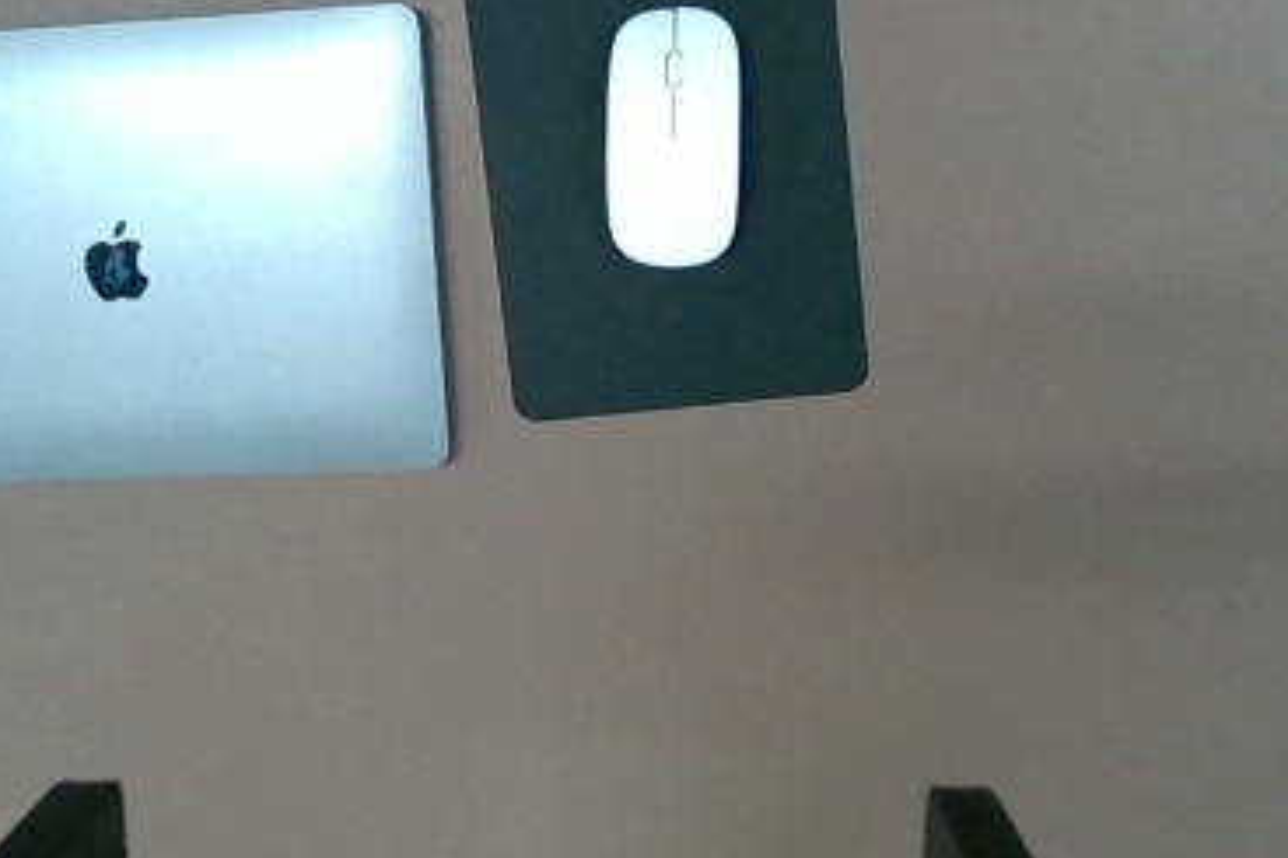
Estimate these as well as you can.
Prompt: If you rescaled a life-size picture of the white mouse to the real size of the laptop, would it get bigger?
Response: Yes

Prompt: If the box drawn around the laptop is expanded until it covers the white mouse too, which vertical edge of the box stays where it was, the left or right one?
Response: Left

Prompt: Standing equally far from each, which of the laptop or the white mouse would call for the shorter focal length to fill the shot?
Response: The laptop

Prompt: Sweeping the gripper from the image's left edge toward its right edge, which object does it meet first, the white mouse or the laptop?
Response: The laptop

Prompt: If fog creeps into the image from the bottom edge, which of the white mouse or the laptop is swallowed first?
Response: The laptop

